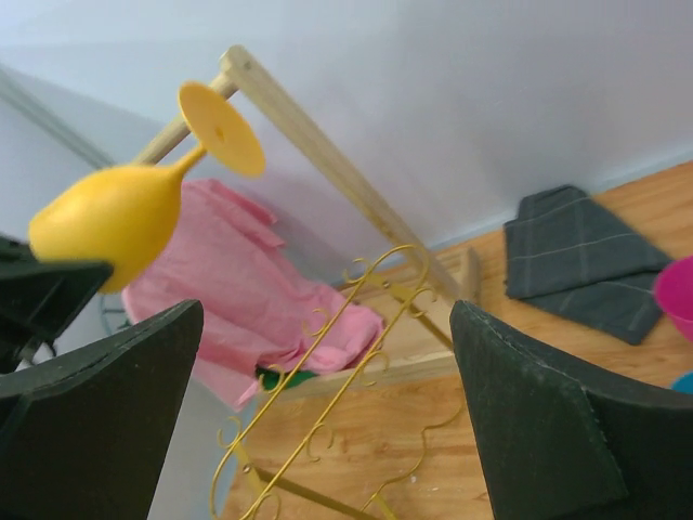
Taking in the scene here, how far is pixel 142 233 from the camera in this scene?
1.018 ft

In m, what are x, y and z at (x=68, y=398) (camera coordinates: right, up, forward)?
(-0.051, -0.026, 0.078)

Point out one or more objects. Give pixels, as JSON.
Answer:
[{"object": "rack", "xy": [336, 379]}]

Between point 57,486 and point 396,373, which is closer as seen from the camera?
point 57,486

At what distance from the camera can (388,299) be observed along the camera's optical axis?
943 mm

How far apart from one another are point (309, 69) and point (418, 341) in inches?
21.12

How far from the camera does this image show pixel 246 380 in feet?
2.46

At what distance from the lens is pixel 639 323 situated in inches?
21.85

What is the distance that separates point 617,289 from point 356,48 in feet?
1.78

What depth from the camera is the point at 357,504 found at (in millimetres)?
688

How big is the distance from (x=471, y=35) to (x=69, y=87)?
31.43 inches

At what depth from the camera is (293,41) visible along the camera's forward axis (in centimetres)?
70.2

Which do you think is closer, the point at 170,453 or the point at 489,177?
the point at 489,177

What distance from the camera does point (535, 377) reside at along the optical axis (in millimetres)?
87

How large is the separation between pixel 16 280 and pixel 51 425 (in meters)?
0.29

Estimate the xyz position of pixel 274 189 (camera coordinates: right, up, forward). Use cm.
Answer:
(-15.6, 15.5, 95.9)

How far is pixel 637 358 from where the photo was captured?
1.801 feet

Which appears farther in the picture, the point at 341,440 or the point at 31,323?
the point at 341,440
